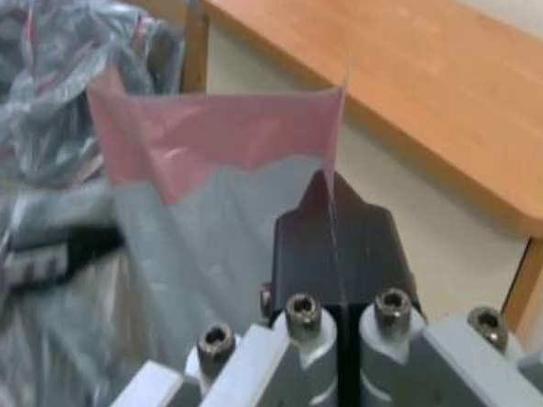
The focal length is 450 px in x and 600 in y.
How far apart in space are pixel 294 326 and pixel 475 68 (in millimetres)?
442

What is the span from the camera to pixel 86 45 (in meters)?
0.93

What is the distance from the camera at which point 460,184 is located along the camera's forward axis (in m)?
0.33

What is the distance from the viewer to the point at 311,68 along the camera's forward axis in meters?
0.41

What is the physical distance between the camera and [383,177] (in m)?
0.40

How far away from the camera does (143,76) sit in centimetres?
93.5

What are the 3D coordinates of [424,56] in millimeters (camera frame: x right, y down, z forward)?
(162, -117, 462)

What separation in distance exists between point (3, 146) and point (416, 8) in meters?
0.81

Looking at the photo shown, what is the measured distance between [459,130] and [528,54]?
8.63 inches

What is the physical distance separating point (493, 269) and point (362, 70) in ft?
0.58

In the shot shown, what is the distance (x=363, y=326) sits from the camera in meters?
0.10

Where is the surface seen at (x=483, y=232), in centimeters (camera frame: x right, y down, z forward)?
(16.4, 1.7, 34.1)

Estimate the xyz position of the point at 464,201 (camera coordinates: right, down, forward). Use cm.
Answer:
(15.1, -0.1, 34.5)

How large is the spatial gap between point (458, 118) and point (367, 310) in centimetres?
32.6

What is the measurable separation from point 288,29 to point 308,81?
7.4 cm

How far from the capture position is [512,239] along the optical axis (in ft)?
1.06

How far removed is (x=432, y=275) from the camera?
15.53 inches

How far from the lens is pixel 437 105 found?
15.44 inches
